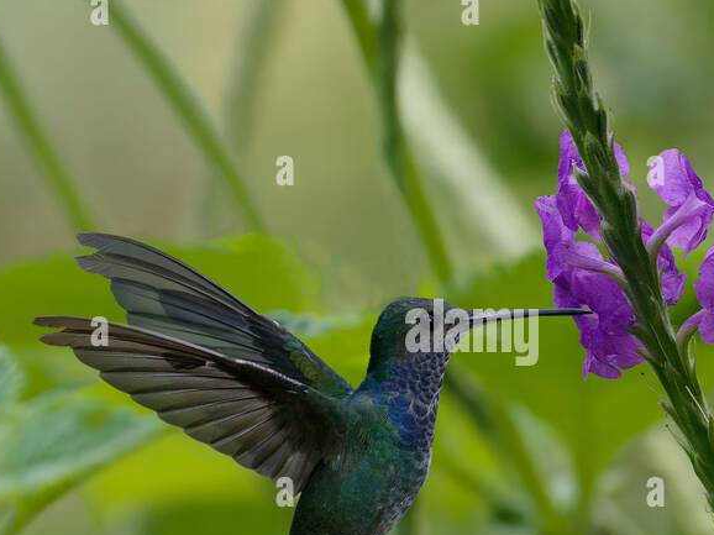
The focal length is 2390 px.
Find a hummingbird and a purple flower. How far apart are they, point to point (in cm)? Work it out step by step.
Hummingbird: pixel (279, 418), depth ≈ 36.4 cm
Purple flower: pixel (604, 271), depth ≈ 34.7 cm
Difference in the image plane ≈ 5.3 cm
Depth difference = 36.4 - 34.7 = 1.7 cm
Total distance = sqrt(difference in the image plane^2 + depth difference^2) = sqrt(5.3^2 + 1.7^2) = 5.6 cm
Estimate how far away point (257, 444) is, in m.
0.361
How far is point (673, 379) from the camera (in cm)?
32.9
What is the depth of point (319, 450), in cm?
36.8
